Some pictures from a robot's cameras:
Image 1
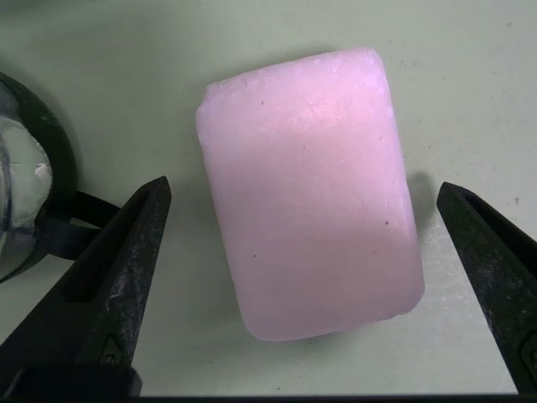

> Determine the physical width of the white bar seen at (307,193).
5.8 cm.
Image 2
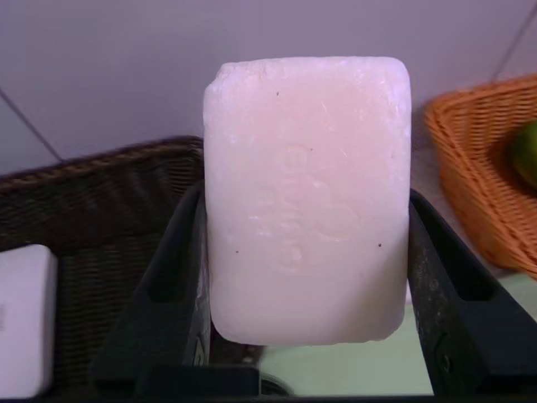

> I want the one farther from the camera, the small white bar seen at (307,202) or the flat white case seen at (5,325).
The flat white case.
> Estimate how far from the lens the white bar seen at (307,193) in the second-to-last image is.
10.7 cm.
